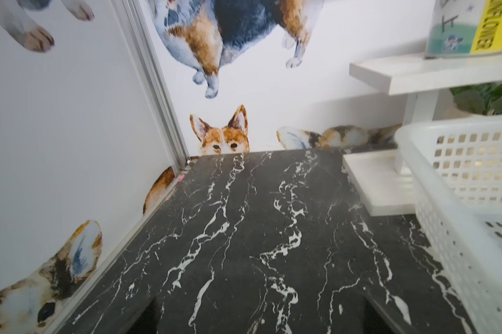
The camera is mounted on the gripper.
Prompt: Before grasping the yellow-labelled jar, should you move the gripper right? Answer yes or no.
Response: Yes

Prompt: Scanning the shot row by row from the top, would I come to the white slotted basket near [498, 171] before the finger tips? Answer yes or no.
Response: Yes

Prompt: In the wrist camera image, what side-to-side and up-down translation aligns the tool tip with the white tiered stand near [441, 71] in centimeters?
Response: Right: 16.8 cm; up: 8.8 cm

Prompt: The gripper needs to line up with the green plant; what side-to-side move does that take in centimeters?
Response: Right: 30.5 cm

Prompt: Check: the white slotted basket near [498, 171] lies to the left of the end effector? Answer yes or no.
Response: No

